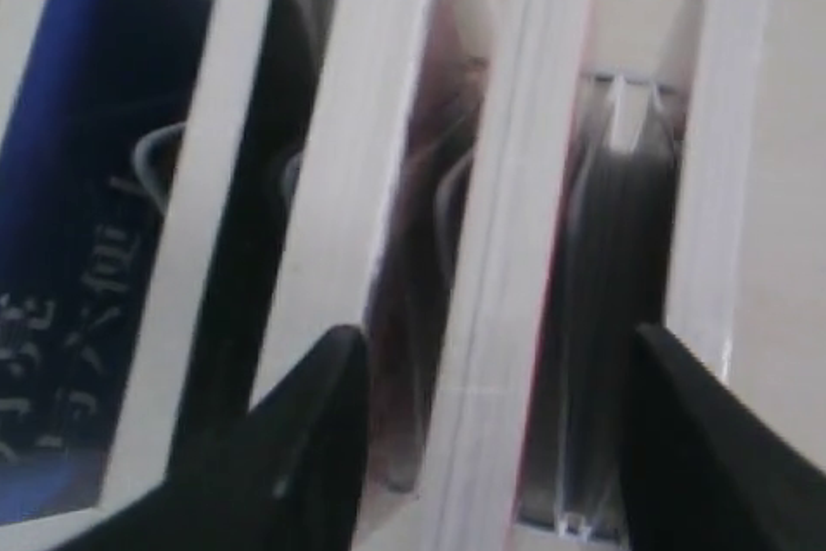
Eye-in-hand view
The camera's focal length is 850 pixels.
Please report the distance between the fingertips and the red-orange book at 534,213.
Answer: 4.3 centimetres, roughly.
